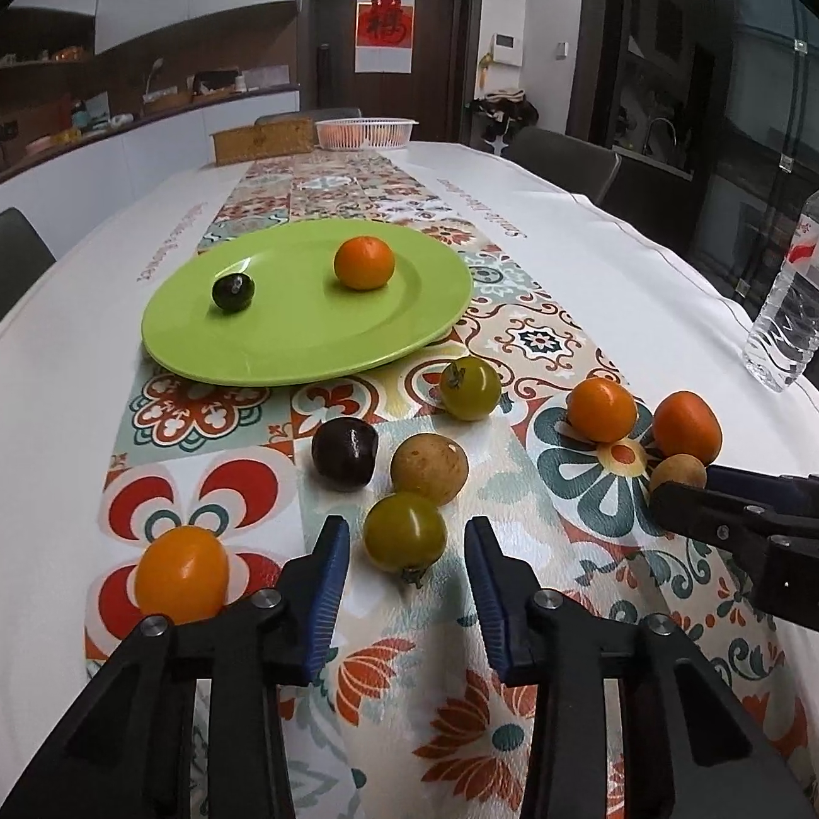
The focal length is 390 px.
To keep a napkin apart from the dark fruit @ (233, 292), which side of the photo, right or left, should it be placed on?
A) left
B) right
B
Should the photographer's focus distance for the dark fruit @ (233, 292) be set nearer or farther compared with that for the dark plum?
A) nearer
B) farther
B
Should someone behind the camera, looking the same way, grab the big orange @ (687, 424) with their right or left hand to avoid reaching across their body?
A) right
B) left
A
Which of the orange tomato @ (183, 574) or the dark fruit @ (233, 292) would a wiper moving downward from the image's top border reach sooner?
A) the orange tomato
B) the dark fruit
B
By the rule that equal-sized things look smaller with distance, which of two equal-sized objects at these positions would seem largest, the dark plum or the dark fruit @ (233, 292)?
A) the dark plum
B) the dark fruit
A
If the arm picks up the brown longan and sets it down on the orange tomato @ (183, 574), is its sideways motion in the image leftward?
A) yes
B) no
A
